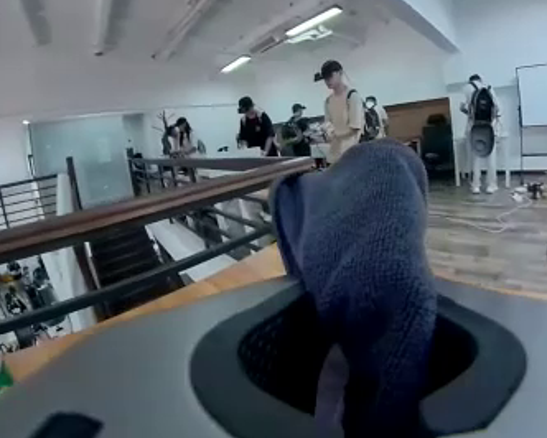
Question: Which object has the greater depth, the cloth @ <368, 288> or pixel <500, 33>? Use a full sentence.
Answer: Between the cloth @ <368, 288> and pixel <500, 33>, the greater distance from the camera belongs to pixel <500, 33>.

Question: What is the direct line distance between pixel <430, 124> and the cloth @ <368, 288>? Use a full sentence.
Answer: The straight-line distance between pixel <430, 124> and the cloth @ <368, 288> is 4.29 metres.

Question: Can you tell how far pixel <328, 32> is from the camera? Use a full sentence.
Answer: The distance between the lens and pixel <328, 32> is 3.18 metres.

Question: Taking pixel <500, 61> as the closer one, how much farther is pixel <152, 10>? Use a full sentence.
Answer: Relative to pixel <500, 61>, pixel <152, 10> is further back by 1.12 metres.

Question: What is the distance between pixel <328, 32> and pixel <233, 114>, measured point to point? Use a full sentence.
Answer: From pixel <328, 32> to pixel <233, 114> it is 3.12 metres.

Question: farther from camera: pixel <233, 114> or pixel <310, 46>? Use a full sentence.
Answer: When pixel <233, 114> and pixel <310, 46> are compared by camera distance, the farther is pixel <233, 114>.

